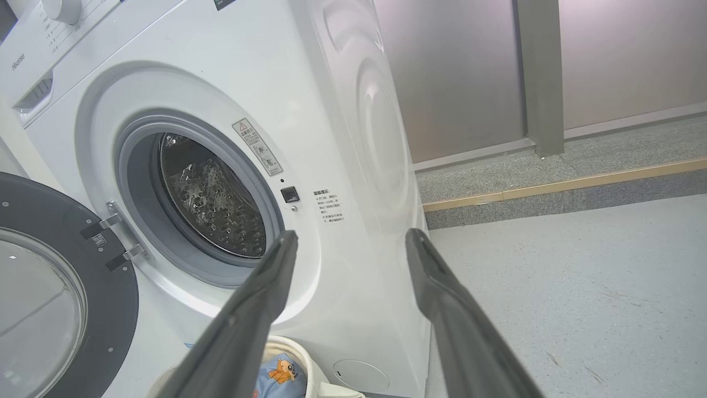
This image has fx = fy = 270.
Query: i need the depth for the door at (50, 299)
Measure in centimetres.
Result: 42.2
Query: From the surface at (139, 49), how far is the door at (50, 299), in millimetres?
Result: 428
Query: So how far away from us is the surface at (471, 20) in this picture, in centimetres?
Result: 97.0
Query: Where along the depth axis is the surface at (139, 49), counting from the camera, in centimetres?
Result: 33.6
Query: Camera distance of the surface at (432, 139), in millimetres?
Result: 1196
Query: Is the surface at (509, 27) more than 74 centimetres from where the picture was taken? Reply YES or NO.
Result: YES
